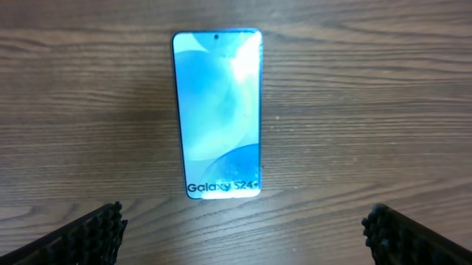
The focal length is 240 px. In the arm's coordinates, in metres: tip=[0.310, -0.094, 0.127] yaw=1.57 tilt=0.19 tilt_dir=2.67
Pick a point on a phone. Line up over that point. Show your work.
Phone: pixel (217, 113)
Where the gripper would land: (223, 129)
Offset right in the picture ≈ -0.004 m
Offset up in the picture ≈ 0.015 m
Picture right, in the arm's axes = (cos(yaw), sin(yaw)) = (cos(1.57), sin(1.57)) = (0.001, 1.000)
Picture up, in the arm's axes = (-sin(yaw), cos(yaw)) = (-1.000, 0.001)
Move = offset right · picture right + offset up · picture up = -0.004 · (0.001, 1.000) + 0.015 · (-1.000, 0.001) = (-0.015, -0.004) m
New position = tip + move = (0.310, -0.094) + (-0.015, -0.004) = (0.295, -0.098) m
Distance to move = √((-0.015)² + (-0.004)²) = 0.016 m
Lined up before moving (within 0.02 m)? 0.016 < 0.02, so yes
